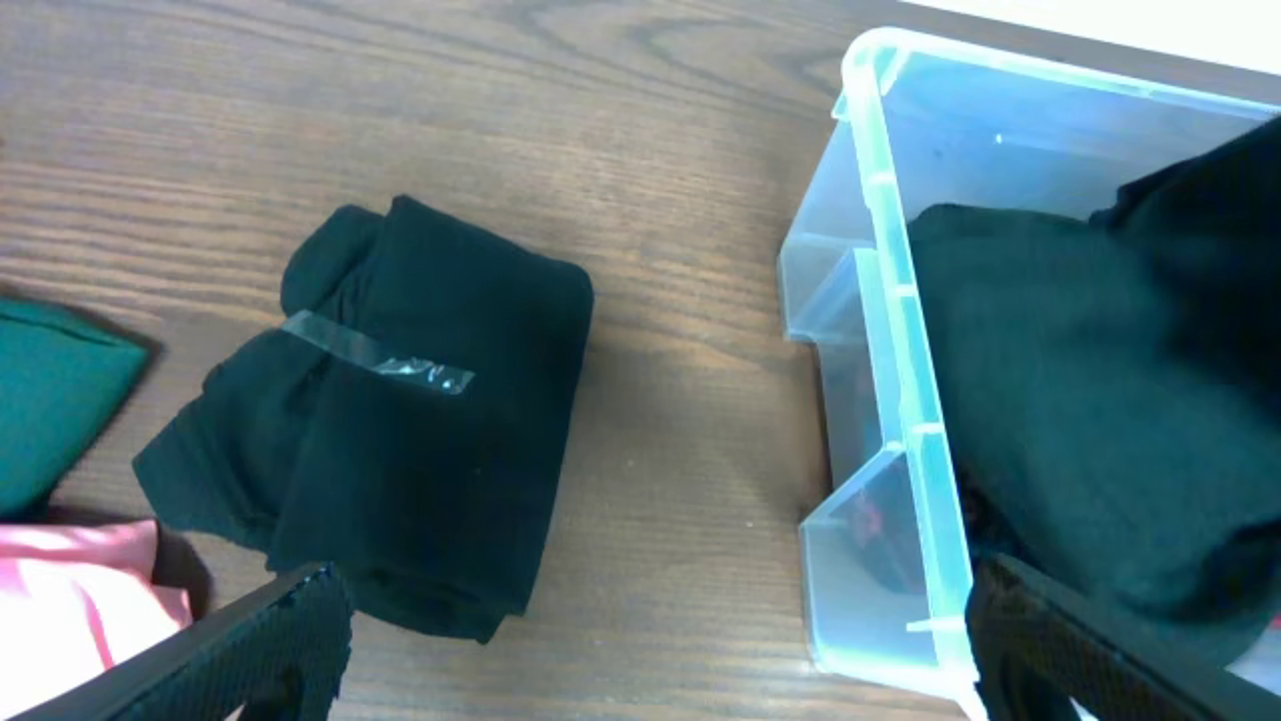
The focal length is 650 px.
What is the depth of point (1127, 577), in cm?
21.5
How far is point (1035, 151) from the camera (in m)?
0.309
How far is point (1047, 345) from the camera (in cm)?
24.6
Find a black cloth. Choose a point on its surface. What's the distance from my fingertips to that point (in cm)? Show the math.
Where the fingertips would meet: pixel (639, 592), depth ≈ 9.5 cm
Black cloth: pixel (331, 463), depth ≈ 24.1 cm
Ahead = object depth - fingertip depth = 24.1 - 9.5 = 14.6 cm
Right of the fingertips ≈ -11.6 cm
Down from the fingertips ≈ 0.4 cm
Total distance = √(ahead² + right² + down²) = √(14.6² + (-11.6)² + 0.4²) = 18.7 cm
